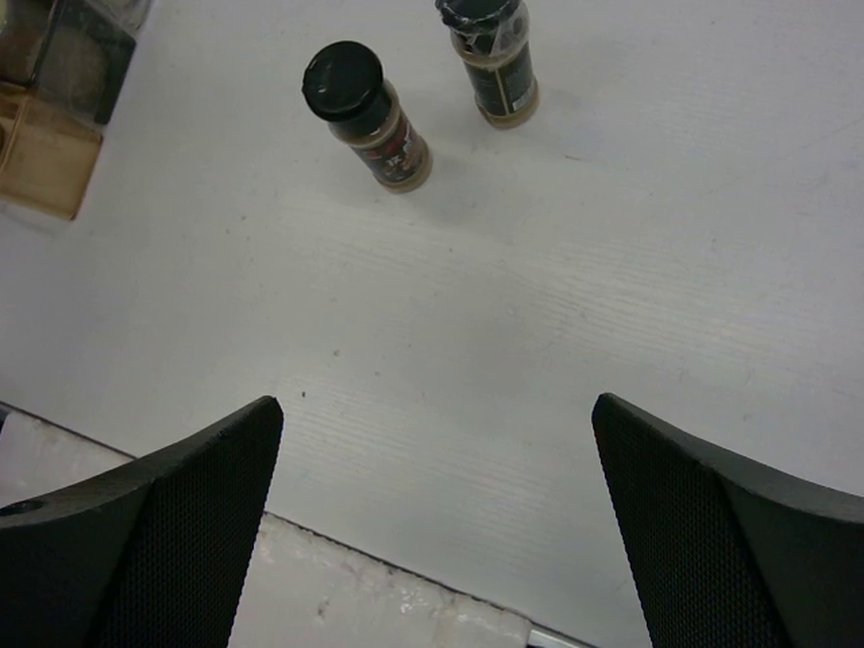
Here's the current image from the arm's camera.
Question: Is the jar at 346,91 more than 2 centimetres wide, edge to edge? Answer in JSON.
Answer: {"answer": true}

